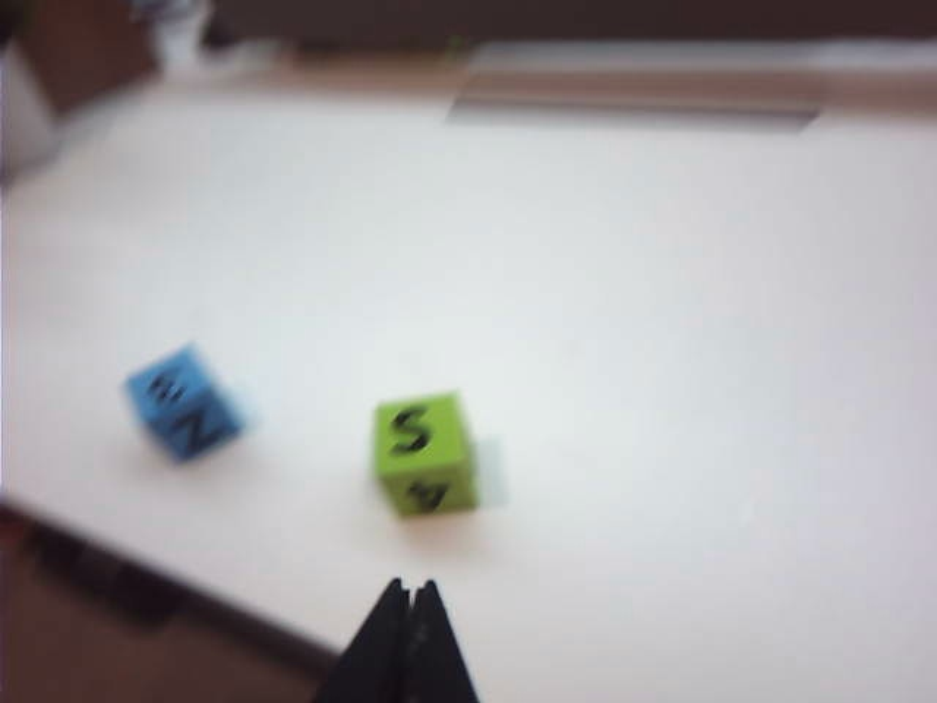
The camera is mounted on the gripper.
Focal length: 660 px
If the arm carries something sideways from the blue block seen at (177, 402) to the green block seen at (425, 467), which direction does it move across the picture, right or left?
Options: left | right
right
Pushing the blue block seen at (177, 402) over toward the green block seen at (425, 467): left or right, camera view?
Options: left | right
right
